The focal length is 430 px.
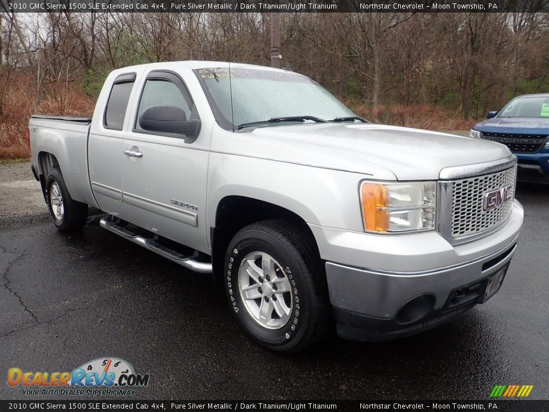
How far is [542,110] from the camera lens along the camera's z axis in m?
8.46

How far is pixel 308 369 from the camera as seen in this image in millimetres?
2721

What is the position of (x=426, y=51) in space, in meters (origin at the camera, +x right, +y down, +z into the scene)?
(8.52, -8.69, 24.34)

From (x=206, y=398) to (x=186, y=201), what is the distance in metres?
1.42

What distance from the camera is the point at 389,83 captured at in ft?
83.4

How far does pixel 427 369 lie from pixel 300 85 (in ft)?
8.72

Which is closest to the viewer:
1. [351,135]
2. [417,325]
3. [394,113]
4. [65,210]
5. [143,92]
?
[417,325]

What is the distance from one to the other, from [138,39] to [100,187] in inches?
579

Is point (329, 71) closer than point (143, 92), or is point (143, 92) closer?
point (143, 92)

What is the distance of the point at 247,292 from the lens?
3006mm

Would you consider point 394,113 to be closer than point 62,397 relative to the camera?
No

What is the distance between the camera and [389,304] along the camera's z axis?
2.29 meters

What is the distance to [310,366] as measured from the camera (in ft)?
9.02

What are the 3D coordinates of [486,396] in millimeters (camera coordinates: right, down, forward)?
(1217, 1092, 2490)

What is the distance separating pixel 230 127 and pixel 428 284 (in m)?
1.71

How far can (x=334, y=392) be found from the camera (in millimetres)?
2508

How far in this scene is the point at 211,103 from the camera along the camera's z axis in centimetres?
325

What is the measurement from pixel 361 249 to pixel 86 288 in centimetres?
273

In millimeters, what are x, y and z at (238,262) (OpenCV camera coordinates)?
(-249, 386, 2971)

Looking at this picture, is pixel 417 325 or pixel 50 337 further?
pixel 50 337

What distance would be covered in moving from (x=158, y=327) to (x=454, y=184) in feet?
7.43

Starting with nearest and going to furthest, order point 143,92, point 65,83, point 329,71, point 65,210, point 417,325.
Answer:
point 417,325 → point 143,92 → point 65,210 → point 65,83 → point 329,71

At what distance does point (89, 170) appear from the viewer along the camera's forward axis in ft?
14.7
